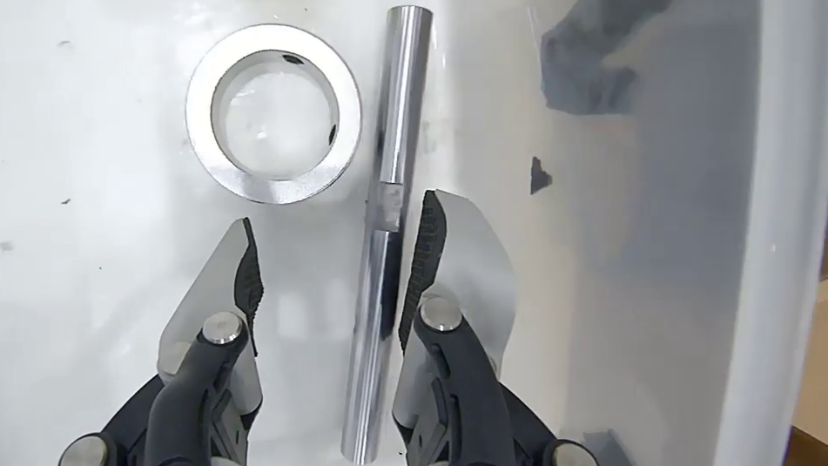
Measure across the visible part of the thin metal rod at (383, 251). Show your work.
Physical span ≈ 15.2 cm
Edge pixels: (360, 464), (411, 6)
Span in pixels = √((411 − 360)² + (464 − 6)²) = 461 px
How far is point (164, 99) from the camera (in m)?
0.125
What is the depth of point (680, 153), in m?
0.066
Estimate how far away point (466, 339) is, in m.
0.083
